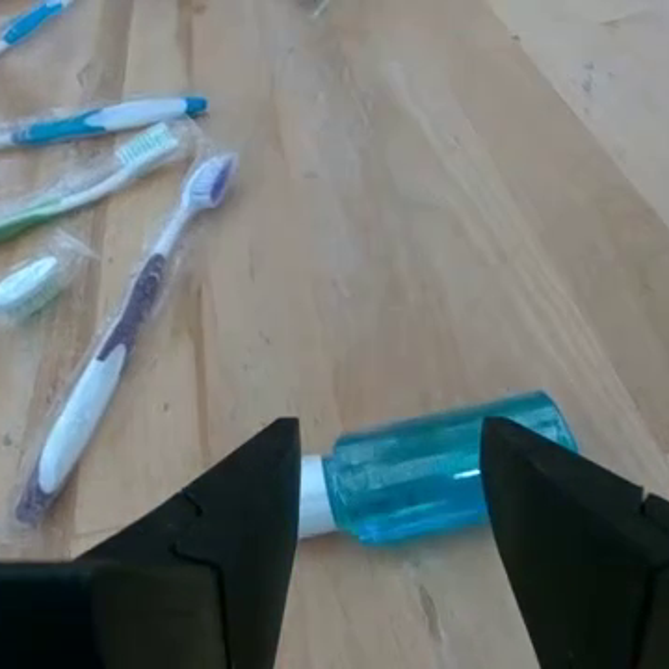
- For the gripper to line up with the purple-bristled toothbrush seen at [203, 194], what vertical move in the end effector's frame is needed (m)?
= up 0.020
- My hand camera: how far up or down to the white cap from my aim (m)?
= down 0.053
- Project the fingertip-to-purple-bristled toothbrush seen at [203, 194] vector onto the approach axis: how long is it (m)? Leave out the unit.
= 0.191
- would 0.075 m of forward travel leave the gripper short of the white cap
Write 1 for yes and 0 for no.
= 0
